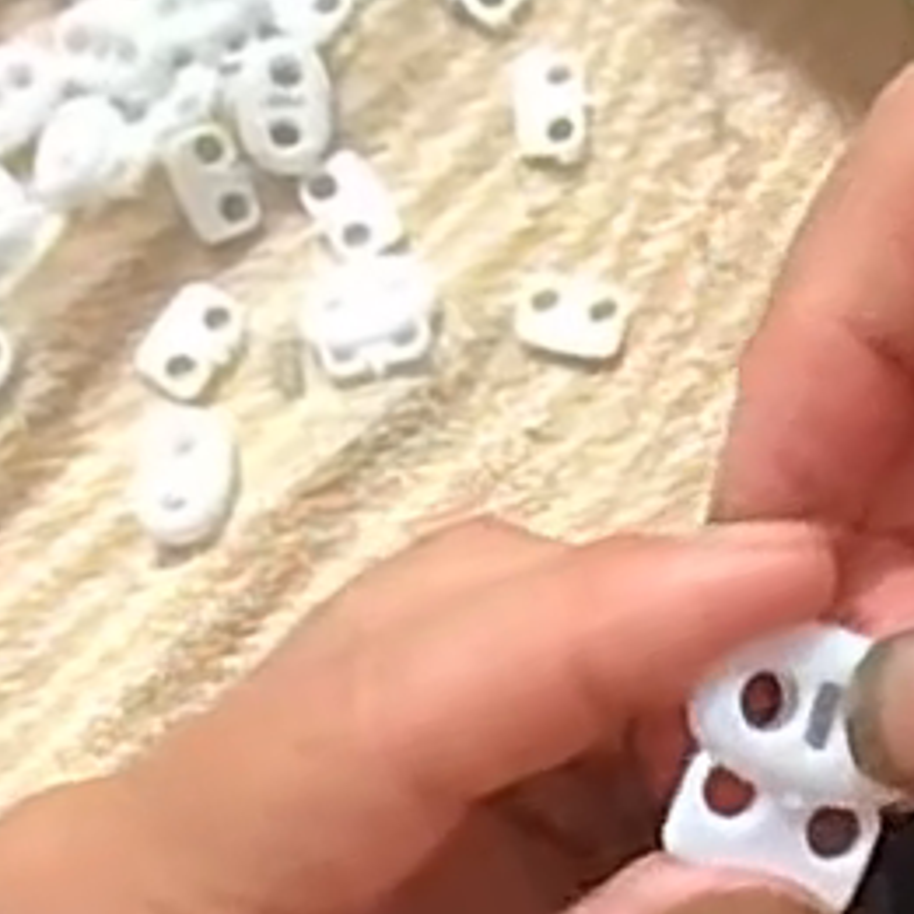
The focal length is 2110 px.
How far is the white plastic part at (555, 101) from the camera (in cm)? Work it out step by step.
Edge pixels: (551, 52), (552, 168)
True size ≈ 2.0 cm
Size in pixels = √((552 - 551)² + (168 - 52)²) = 116 px
Distance = focal length × true size / size in pixels = 2110 × 2.0 / 116 = 36.4 cm
